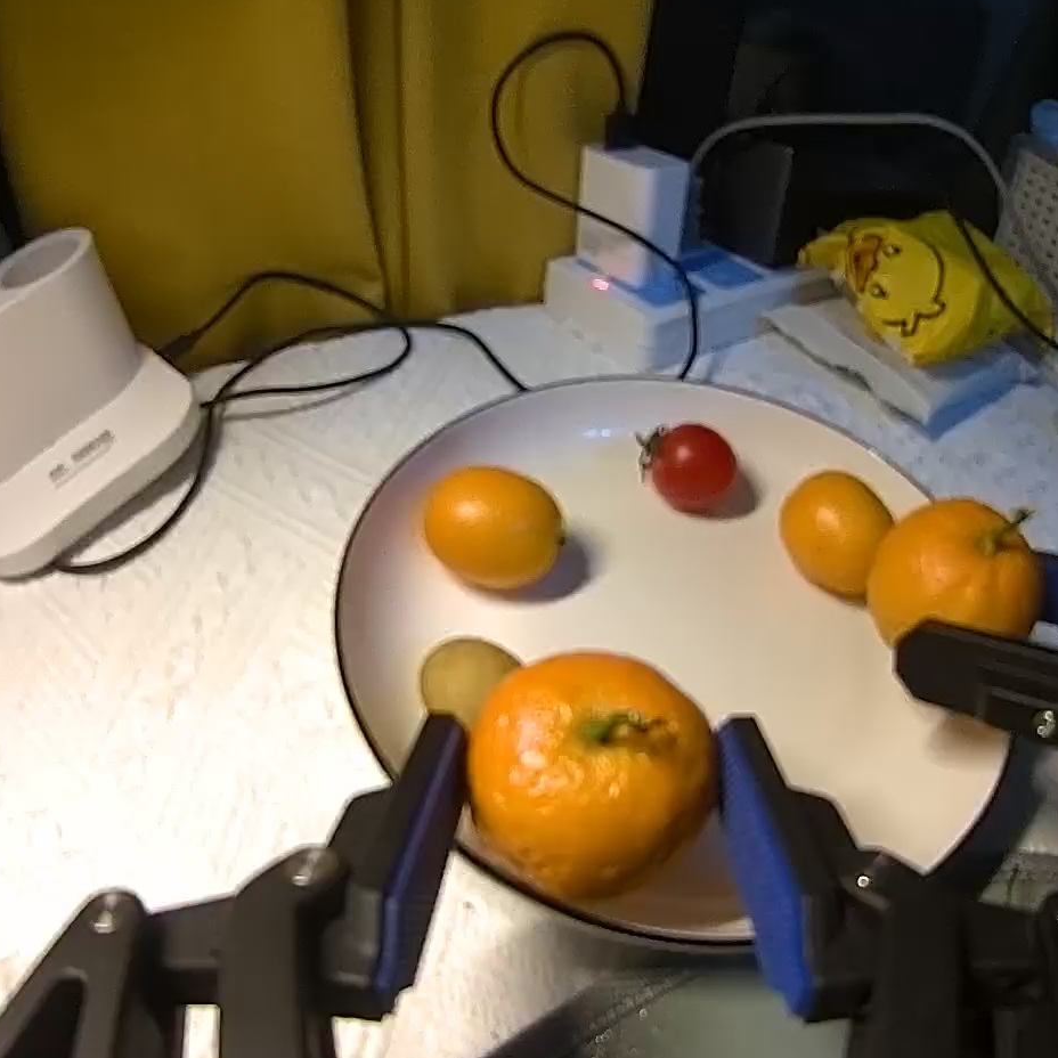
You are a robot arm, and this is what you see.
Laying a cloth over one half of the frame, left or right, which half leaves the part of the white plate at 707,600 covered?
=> Right
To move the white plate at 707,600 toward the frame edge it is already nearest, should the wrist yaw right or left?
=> Left
